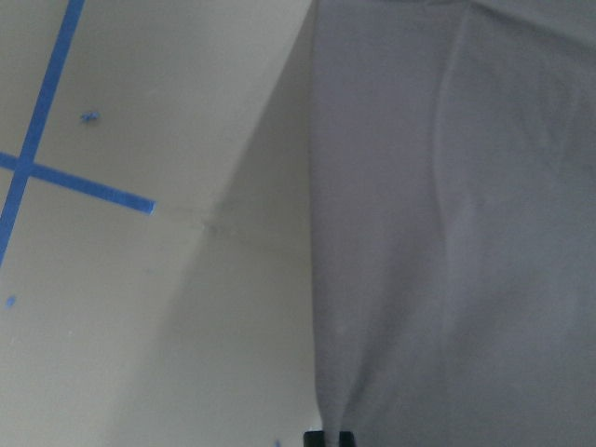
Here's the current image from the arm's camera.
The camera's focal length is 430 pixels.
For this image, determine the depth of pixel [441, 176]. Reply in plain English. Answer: From the lens, pixel [441, 176] is about 0.301 meters away.
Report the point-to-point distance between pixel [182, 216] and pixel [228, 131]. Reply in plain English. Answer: Between pixel [182, 216] and pixel [228, 131], the distance is 0.069 meters.
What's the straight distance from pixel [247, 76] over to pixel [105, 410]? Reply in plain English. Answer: Pixel [247, 76] and pixel [105, 410] are 0.263 meters apart.
